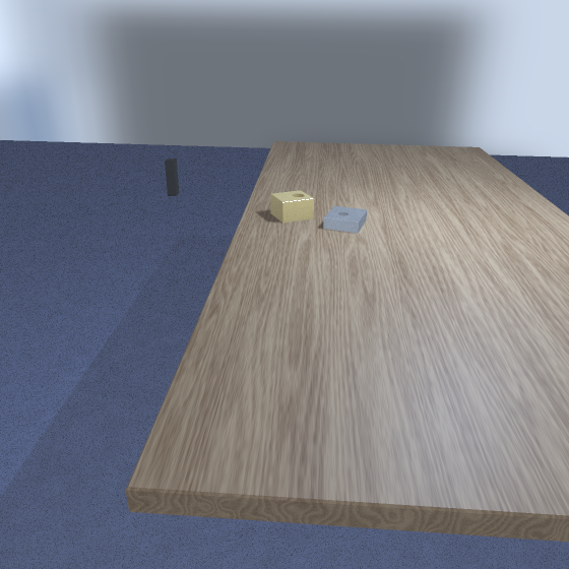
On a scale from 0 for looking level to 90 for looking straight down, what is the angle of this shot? Approximately 27°
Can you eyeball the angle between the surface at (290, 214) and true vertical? Approximately 0°
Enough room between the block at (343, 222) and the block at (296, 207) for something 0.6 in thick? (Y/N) Y
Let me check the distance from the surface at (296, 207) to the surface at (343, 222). Approximately 4.1 in
